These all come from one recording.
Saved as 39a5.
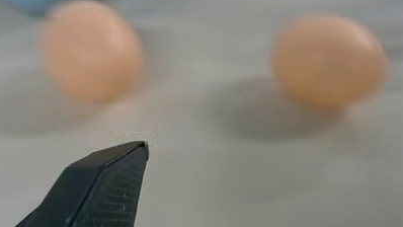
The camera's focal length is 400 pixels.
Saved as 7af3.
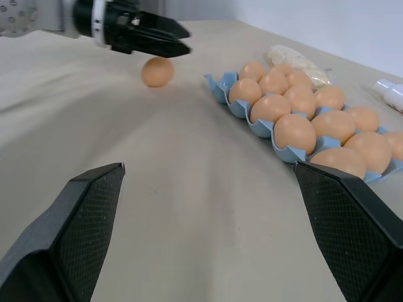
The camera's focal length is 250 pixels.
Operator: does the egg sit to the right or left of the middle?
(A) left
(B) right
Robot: B
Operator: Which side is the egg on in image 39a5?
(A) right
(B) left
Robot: A
